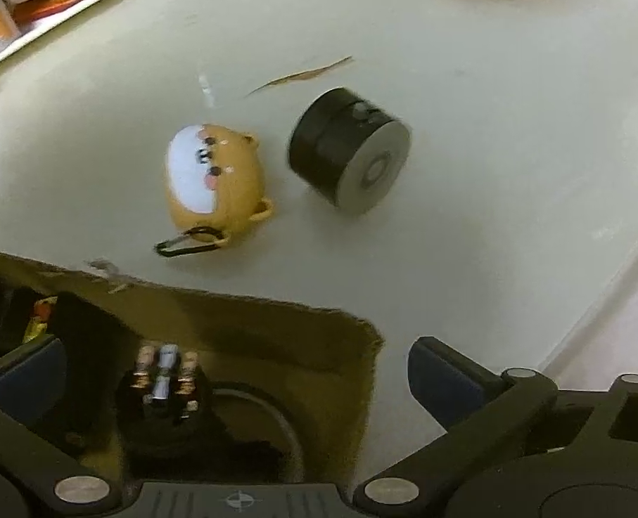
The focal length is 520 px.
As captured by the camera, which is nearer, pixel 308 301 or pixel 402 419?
pixel 402 419

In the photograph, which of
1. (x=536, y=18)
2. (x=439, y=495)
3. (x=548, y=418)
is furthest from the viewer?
(x=536, y=18)

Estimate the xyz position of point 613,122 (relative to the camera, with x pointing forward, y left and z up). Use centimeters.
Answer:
(32.7, -21.5, 9.1)

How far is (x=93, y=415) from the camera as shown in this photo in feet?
0.731

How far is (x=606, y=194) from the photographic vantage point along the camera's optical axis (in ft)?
0.993

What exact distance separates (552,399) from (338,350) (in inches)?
5.44

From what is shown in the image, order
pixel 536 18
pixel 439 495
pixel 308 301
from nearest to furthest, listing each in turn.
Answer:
pixel 439 495
pixel 308 301
pixel 536 18

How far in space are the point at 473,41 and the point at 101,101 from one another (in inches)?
11.15

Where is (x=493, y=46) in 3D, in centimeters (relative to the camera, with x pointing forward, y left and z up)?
(36.2, -13.7, 15.6)

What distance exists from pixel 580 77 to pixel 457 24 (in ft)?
0.346

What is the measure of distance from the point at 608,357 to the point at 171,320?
23.6 centimetres

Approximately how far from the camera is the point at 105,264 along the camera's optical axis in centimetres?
28.5

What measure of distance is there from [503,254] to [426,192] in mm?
58

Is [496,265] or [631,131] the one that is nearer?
[496,265]

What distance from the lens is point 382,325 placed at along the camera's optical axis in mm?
272

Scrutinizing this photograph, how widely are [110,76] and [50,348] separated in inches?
12.41

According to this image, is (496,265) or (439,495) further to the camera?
(496,265)

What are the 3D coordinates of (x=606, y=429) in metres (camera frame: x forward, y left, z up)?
(0.071, -0.046, -0.027)

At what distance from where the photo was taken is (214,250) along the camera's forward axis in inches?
11.54

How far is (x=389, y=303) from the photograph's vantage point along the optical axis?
277 millimetres

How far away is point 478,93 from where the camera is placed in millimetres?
340

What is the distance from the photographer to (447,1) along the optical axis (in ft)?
1.271

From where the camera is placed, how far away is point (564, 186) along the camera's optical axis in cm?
30.6
